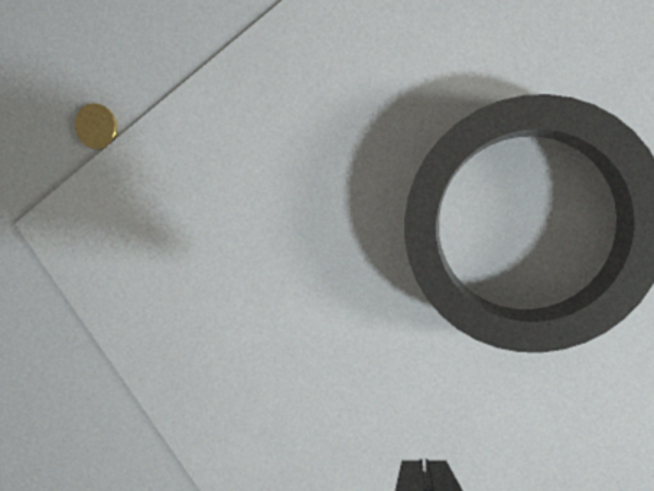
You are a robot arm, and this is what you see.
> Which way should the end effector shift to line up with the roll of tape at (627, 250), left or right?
right
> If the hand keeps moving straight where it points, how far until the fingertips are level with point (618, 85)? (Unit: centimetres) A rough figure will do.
9 centimetres
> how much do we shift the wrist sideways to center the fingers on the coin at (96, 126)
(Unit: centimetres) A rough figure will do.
15 centimetres to the left
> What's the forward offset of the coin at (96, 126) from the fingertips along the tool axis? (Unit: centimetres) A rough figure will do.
13 centimetres
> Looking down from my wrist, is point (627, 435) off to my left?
no
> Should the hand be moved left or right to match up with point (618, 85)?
right
